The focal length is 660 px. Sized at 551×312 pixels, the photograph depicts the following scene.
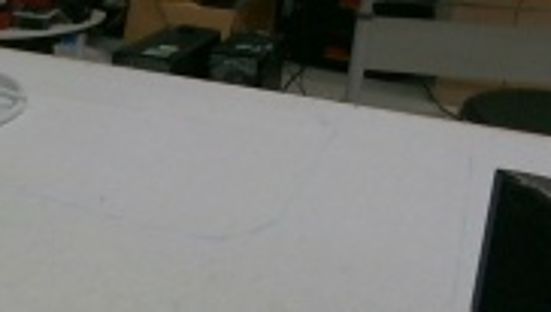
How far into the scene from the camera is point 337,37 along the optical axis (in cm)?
288.3

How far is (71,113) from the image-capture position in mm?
386

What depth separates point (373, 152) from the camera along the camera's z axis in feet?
1.216

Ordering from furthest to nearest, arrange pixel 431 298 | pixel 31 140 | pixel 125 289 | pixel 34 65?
pixel 34 65 → pixel 31 140 → pixel 431 298 → pixel 125 289

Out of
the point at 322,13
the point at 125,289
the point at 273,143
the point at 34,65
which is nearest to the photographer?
the point at 125,289

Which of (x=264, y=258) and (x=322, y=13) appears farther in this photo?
(x=322, y=13)

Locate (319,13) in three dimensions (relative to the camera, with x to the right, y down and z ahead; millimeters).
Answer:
(165, -595, 2878)

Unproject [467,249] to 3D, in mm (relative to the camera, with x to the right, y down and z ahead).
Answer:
(74, 38, 281)

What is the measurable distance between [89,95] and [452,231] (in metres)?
0.239

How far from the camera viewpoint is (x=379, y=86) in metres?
2.805

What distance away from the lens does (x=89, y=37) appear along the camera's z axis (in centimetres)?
277.7

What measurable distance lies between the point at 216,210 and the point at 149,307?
0.255 feet

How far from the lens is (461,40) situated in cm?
183.7

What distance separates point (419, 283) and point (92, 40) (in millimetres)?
2690

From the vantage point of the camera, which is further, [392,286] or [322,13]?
[322,13]

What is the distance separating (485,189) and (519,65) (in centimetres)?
160.0

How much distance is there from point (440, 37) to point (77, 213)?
1.677m

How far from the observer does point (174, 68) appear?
1.644 meters

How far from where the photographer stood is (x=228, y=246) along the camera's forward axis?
0.262 m

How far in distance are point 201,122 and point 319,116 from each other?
74mm

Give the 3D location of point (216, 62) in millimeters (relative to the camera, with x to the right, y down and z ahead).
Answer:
(-167, -257, 1819)

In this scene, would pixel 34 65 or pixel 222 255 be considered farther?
pixel 34 65

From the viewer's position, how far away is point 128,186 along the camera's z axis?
0.988 ft
